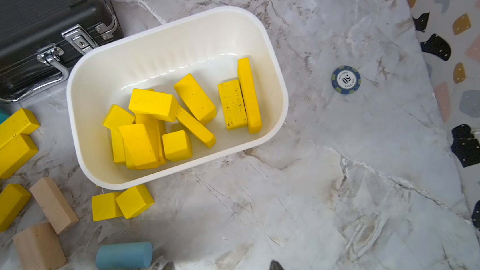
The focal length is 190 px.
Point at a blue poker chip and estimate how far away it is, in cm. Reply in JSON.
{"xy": [346, 79], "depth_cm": 27.6}
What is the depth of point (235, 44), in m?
0.273
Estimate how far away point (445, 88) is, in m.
0.300
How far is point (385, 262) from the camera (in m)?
0.247
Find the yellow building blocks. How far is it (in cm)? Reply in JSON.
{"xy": [154, 103], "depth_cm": 22.6}
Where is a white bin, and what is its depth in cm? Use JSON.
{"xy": [178, 46], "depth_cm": 25.7}
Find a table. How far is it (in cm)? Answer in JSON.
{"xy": [338, 200], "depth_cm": 25.9}
